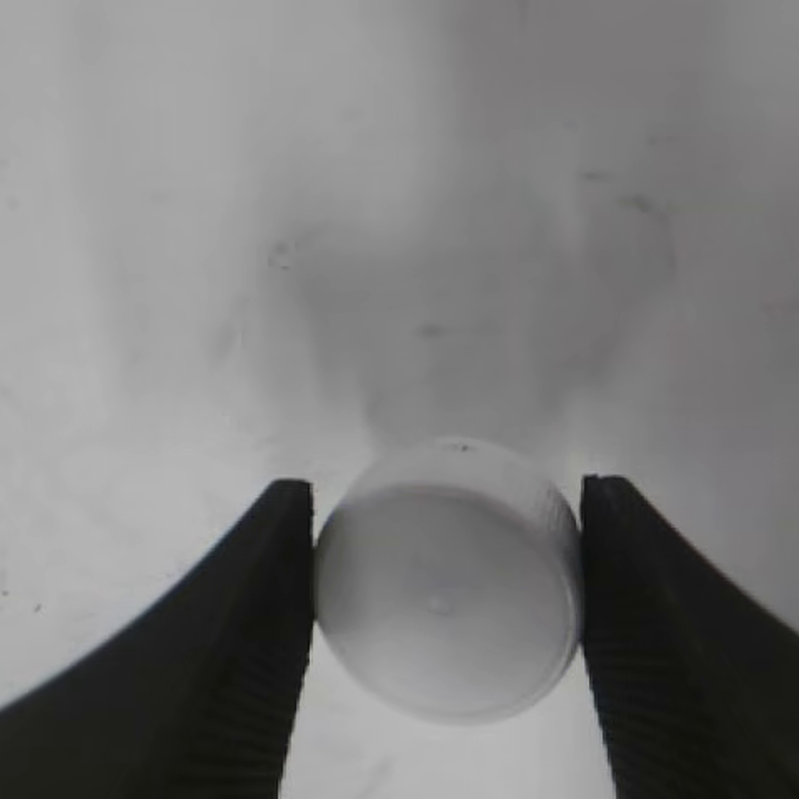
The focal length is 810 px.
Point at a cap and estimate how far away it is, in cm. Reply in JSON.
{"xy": [446, 591], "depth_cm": 11.3}
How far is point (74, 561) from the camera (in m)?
0.15
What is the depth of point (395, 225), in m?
0.13
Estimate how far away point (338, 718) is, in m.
0.16
